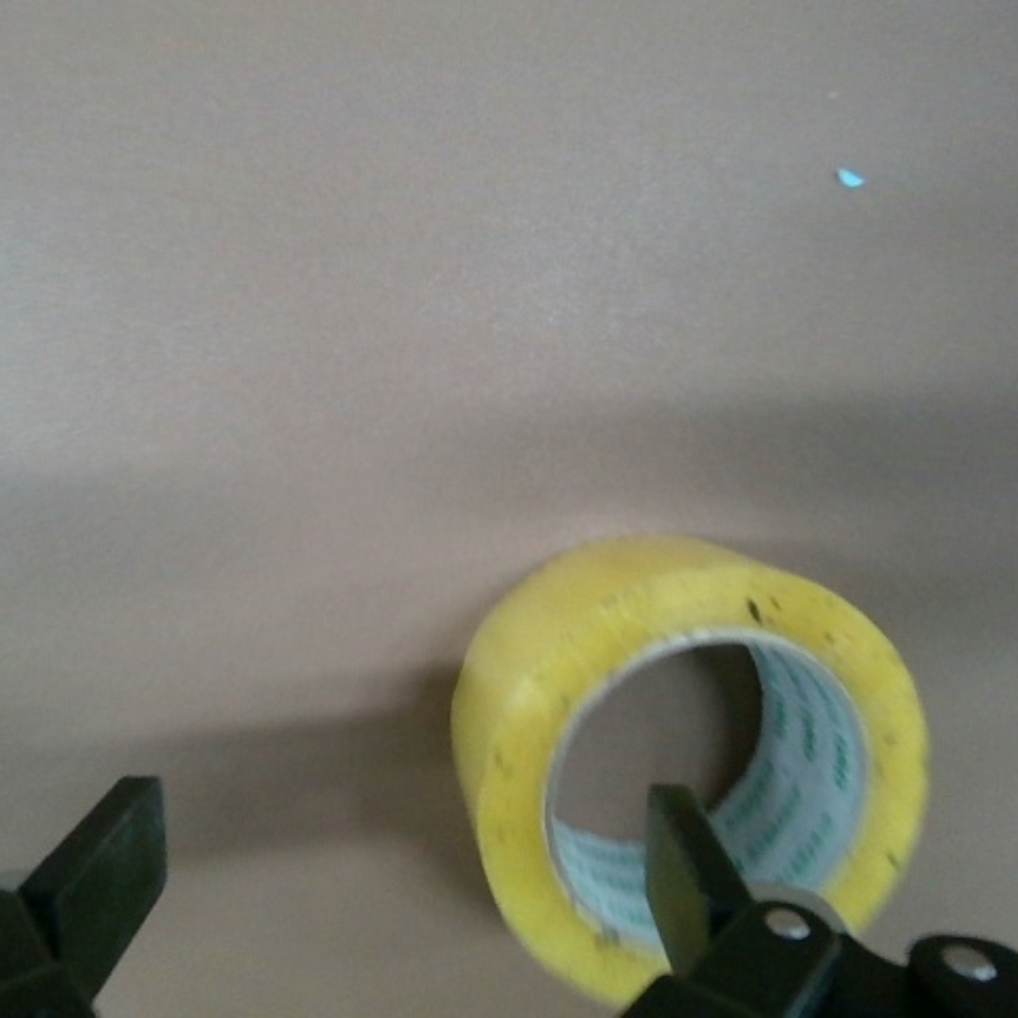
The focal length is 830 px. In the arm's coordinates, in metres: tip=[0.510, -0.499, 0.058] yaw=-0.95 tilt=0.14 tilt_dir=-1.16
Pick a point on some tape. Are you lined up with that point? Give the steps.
Tape: at (821, 815)
Going straight down, the gripper lands at: (390, 720)
Offset right in the picture ≈ 0.104 m
Offset up in the picture ≈ -0.018 m
Picture right, in the arm's axes = (cos(yaw), sin(yaw)) = (cos(-0.95), sin(-0.95)) = (0.582, -0.813)
Picture up, in the arm's axes = (-sin(yaw), cos(yaw)) = (0.813, 0.582)
Move = offset right * picture right + offset up * picture up = 0.104 * (0.582, -0.813) + (-0.018) * (0.813, 0.582) = (0.046, -0.095) m
New position = tip + move = (0.510, -0.499) + (0.046, -0.095) = (0.556, -0.594) m
Distance to move = sqrt(0.046^2 + (-0.095)^2) = 0.106 m
Lined up (within 0.02 m)? 0.106 >= 0.02, so no
